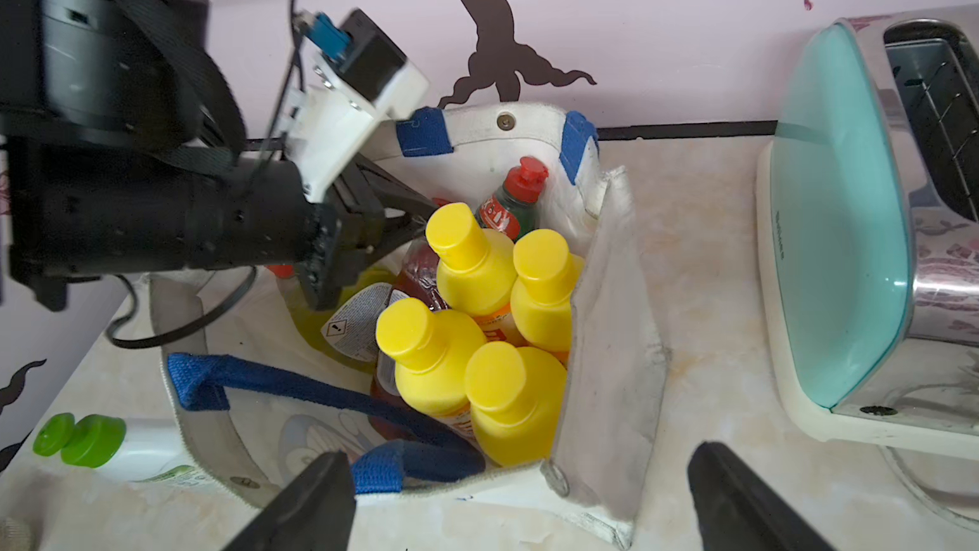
Check whether the yellow-green bottle at (514, 378) sits less than 0.21 meters away from the jaw tips. Write 1 for yes and 0 for no.

1

From the wrist camera view, how far is the green cap at (54, 436) from the fingertips, in meters? Number only.

0.367

Sideways adjustment for the red-capped bottle at (506, 214), in meters?

left 0.016

What is the remaining forward travel for the fingers to reach the red-capped bottle at (506, 214), in meters? Number only.

0.252

